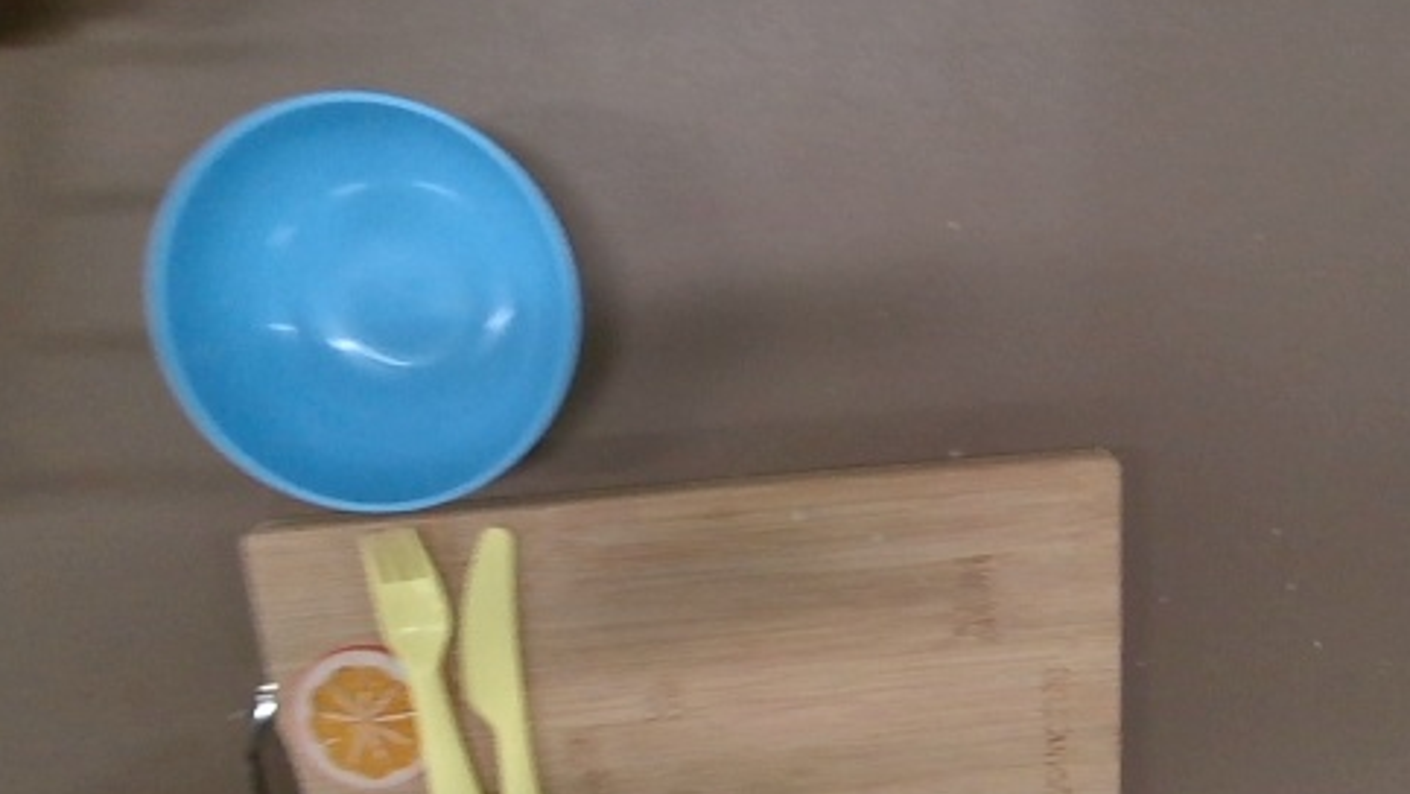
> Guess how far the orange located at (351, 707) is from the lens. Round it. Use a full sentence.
Seen from the camera, the orange located at (351, 707) lies at a depth of 43 cm.
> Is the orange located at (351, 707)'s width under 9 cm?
yes
